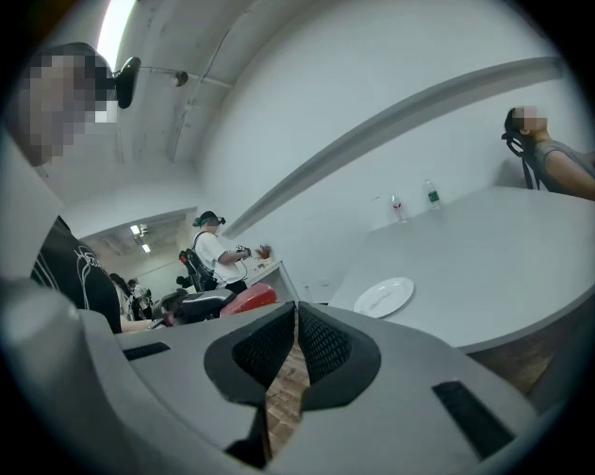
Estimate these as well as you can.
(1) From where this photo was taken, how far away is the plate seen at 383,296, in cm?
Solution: 32.5 cm
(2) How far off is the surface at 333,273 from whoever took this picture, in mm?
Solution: 1422 mm
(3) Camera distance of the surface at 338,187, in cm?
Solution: 111.0 cm
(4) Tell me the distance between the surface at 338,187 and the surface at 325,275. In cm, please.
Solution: 90.5 cm
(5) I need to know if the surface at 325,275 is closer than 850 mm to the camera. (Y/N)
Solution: N
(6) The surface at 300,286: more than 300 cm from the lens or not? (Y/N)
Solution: N
